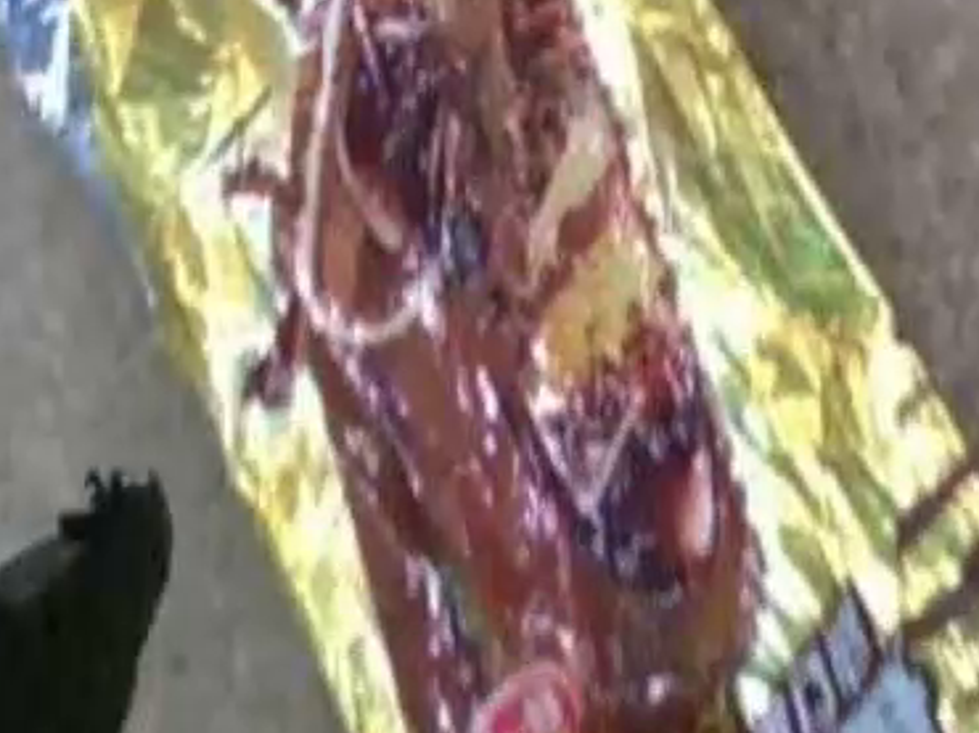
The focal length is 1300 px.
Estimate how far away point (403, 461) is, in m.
0.151
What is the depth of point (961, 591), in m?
0.136
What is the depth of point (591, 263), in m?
0.147
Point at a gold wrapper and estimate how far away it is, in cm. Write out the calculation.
Location: (543, 369)
Endpoints: (269, 536), (851, 245)
Size in the image = sqrt((851 - 269)^2 + (536 - 245)^2) = 651 px
True size ≈ 7.2 cm
Depth = focal length * true size / size in the image = 1300 * 7.2 / 651 = 14.4 cm
